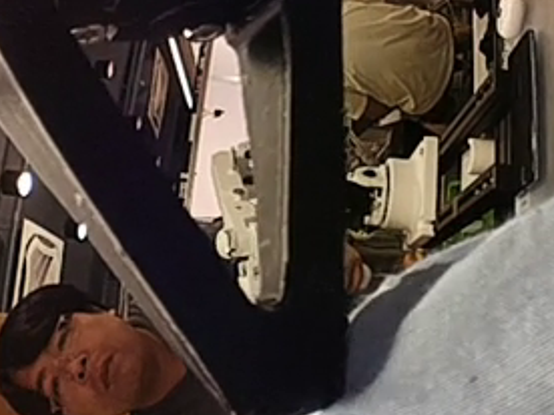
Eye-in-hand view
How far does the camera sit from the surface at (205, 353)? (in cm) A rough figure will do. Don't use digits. Eight centimetres
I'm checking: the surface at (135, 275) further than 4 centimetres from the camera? Yes
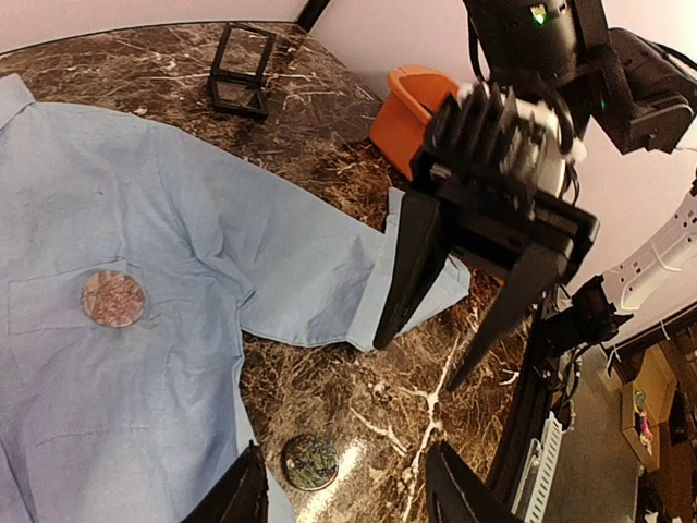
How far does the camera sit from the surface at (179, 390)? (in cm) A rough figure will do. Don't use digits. Twenty-one centimetres
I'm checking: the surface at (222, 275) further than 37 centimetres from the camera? No
